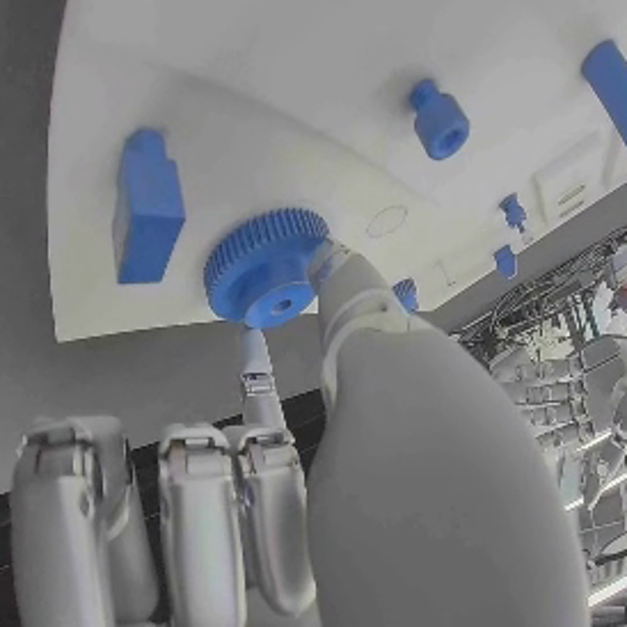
1. For this image, is the camera closer to the small blue block at (147, 202) or not, when compared with the blue gear at (268, 266)? (yes/no)
Yes.
2. Could you estimate how far pixel (266, 225) is from the camera? [centimeters] Digits only.
11.5
3. Say the depth of pixel (202, 202). [centimeters] Digits only.
9.9
